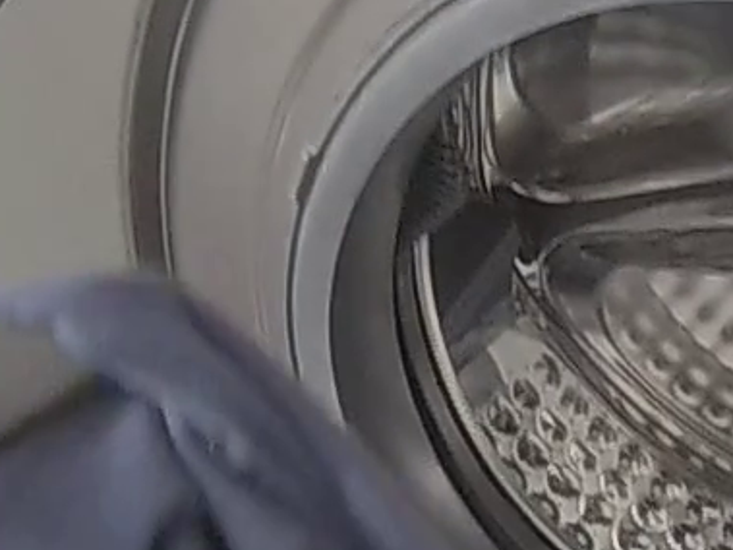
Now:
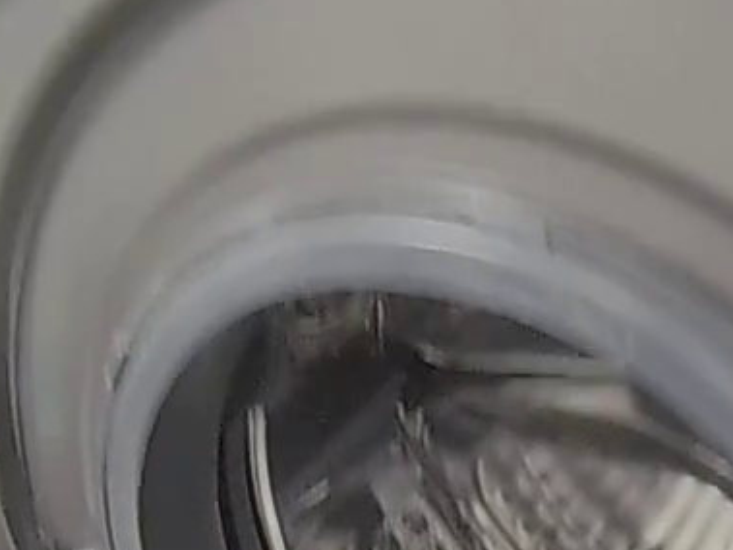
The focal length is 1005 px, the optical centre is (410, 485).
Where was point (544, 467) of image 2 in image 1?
[665, 299]
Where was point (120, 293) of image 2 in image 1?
[300, 97]
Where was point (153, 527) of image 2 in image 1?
[342, 367]
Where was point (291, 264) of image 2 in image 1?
[509, 12]
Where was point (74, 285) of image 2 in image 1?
[239, 109]
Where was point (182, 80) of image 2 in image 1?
out of view
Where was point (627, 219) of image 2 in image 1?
out of view
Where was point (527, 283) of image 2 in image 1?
out of view
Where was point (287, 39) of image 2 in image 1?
out of view
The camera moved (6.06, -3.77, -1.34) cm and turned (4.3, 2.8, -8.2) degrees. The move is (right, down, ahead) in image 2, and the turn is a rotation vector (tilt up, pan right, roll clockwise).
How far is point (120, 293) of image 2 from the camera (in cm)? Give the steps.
Match in image 1: (300, 97)
Lens distortion: too large to triangulate
Depth by eye: about 31.9 cm
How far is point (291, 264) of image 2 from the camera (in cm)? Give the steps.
Match in image 1: (509, 12)
Lens distortion: too large to triangulate
Depth by eye: about 25.7 cm
